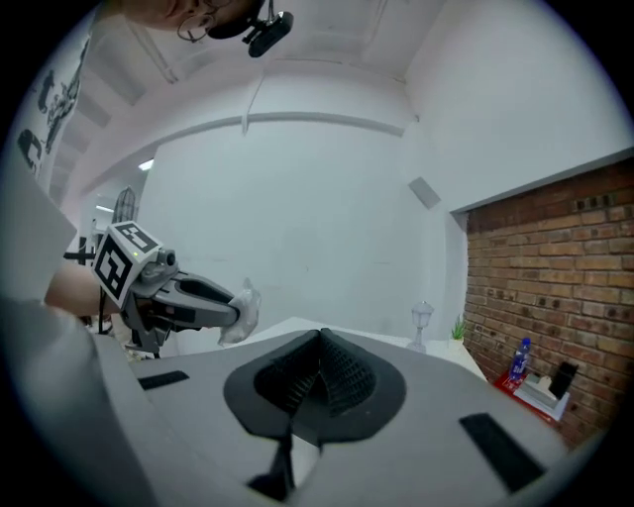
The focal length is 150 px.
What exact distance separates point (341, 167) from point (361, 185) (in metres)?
0.205

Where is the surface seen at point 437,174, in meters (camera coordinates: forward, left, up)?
(0.944, -0.970, 0.650)

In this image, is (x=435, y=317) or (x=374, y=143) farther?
(x=374, y=143)

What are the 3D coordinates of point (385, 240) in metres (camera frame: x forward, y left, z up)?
(1.038, -0.494, 0.104)

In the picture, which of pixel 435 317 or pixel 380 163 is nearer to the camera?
pixel 435 317

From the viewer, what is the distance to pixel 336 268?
1.010 meters

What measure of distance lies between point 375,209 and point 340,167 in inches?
16.42

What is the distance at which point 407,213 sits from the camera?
105.8 centimetres

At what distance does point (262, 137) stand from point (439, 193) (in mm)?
1499

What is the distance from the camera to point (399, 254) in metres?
1.042

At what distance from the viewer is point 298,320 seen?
2.836 feet

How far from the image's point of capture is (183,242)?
95.6cm

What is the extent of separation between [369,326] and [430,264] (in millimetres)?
685

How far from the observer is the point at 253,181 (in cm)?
100.2

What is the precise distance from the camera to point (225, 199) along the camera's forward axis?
3.238 ft

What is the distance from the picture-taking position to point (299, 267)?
3.269 ft

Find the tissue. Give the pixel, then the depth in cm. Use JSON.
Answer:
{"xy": [246, 311], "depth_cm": 17.3}
